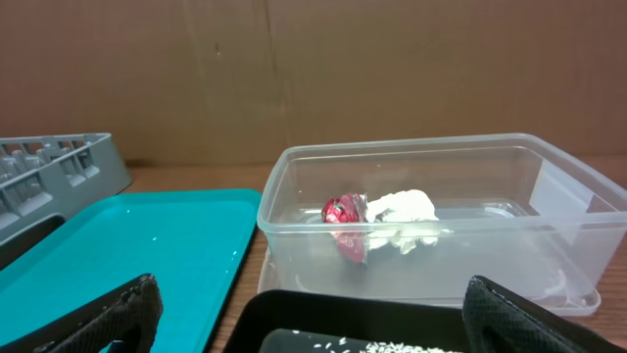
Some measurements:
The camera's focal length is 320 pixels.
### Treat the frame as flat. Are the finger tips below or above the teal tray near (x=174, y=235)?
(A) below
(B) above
(A) below

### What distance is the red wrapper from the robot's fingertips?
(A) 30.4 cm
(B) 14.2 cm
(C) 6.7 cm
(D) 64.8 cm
(A) 30.4 cm

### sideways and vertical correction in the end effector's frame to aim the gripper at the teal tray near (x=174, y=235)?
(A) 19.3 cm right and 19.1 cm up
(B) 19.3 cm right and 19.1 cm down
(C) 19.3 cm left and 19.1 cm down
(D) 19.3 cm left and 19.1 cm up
(C) 19.3 cm left and 19.1 cm down

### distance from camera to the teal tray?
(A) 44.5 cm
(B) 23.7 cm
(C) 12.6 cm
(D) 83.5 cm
(A) 44.5 cm

